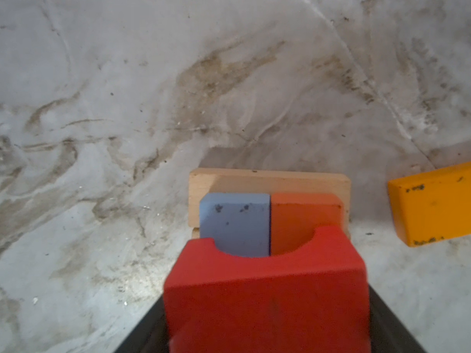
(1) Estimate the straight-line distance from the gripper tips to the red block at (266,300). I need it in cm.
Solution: around 2.2 cm
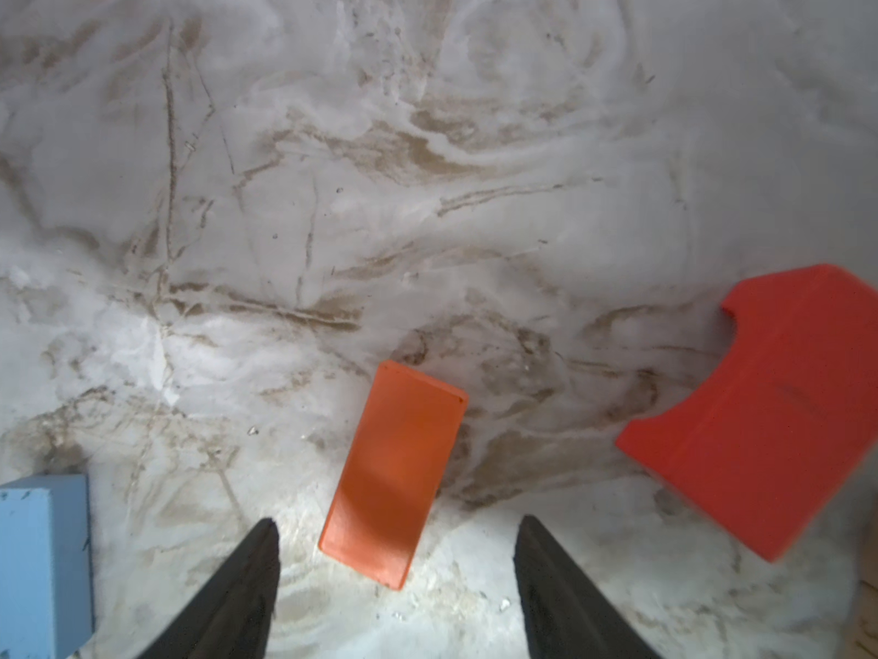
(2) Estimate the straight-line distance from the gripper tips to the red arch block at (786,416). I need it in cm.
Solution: around 9.6 cm
